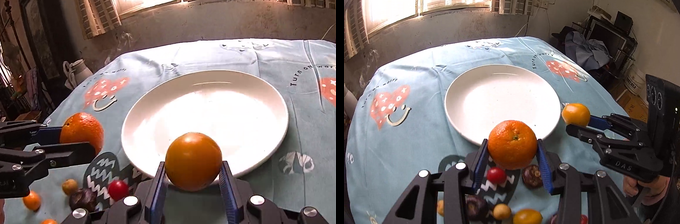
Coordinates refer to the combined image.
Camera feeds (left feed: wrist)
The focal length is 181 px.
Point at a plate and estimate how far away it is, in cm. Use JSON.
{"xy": [206, 117], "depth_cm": 29.7}
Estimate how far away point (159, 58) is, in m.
0.54
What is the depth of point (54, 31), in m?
1.03
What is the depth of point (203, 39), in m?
1.04
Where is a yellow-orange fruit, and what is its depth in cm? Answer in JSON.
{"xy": [193, 161], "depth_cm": 10.0}
